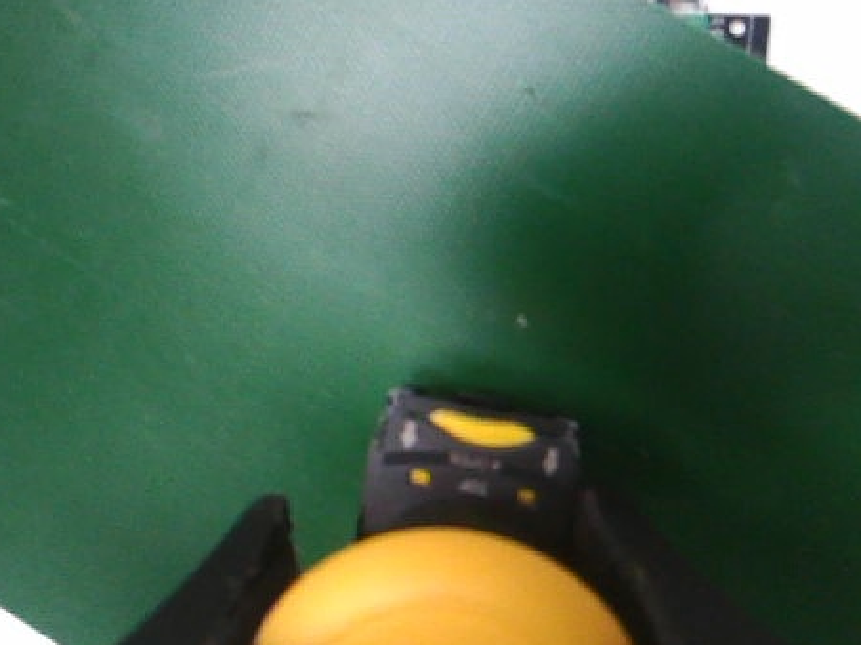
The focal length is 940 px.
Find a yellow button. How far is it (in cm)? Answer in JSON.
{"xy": [480, 432], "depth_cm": 11.1}
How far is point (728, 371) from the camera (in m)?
0.150
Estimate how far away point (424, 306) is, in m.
0.156
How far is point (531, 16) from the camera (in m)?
0.146
